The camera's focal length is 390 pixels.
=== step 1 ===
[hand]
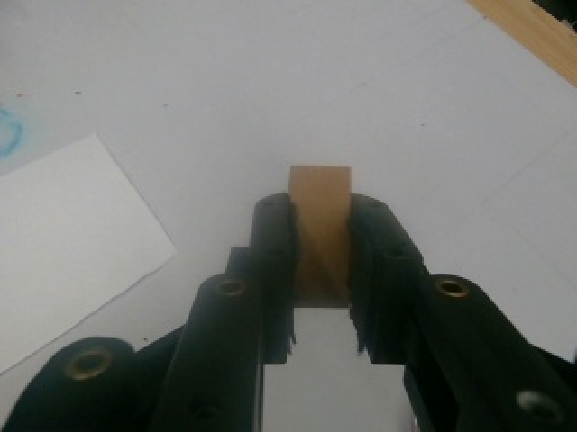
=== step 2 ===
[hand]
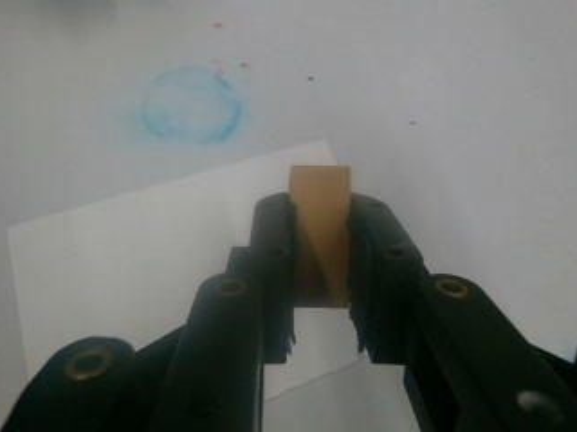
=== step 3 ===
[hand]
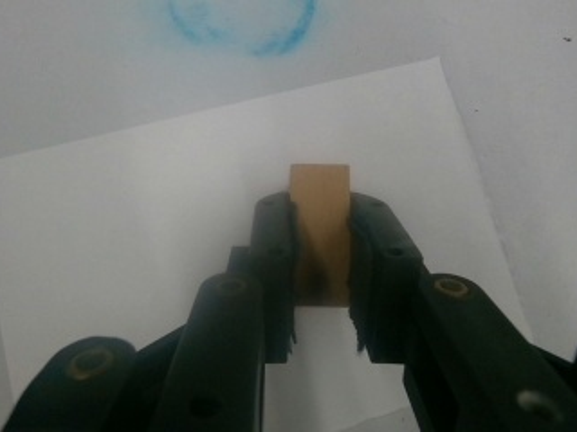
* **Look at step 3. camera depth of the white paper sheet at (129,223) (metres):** 0.12
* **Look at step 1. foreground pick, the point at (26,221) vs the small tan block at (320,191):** small tan block at (320,191)
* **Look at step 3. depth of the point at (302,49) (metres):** 0.13
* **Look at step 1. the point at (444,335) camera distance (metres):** 0.06
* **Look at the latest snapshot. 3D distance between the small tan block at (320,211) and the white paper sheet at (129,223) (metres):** 0.06
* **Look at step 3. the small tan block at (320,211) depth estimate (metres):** 0.10
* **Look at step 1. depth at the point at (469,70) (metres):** 0.31
